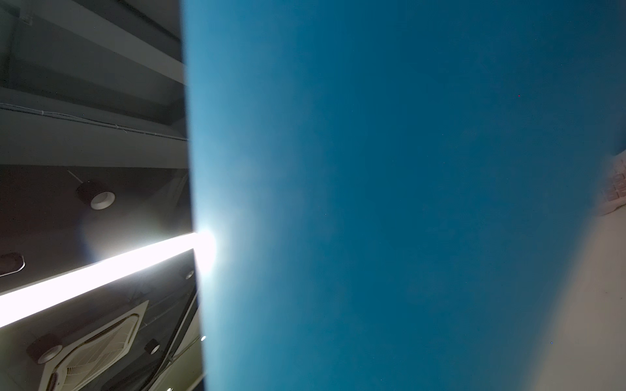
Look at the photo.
Operator: I'd like the distance from the camera to the surface at (108, 268). [mm] Number only.
Robot: 566
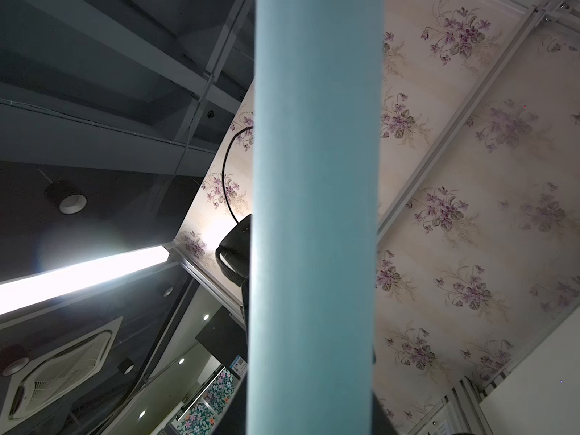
Operator: I'd like the distance from the camera to the surface at (475, 291). [mm] Number only.
Robot: 606
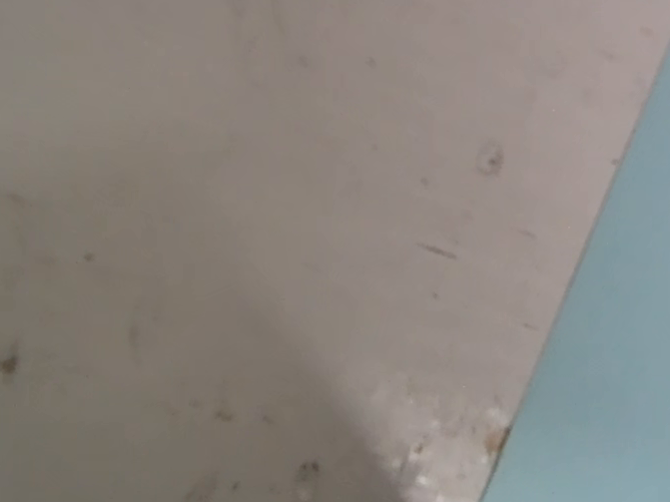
Operator: I'd like the distance from the camera to the surface at (60, 161). [mm] Number only.
Robot: 71
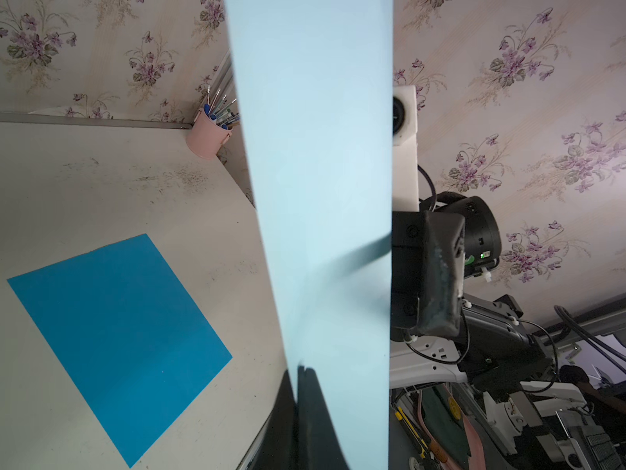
Operator: I'd like the distance from the camera to the surface at (131, 275). [mm] Number only.
Robot: 471
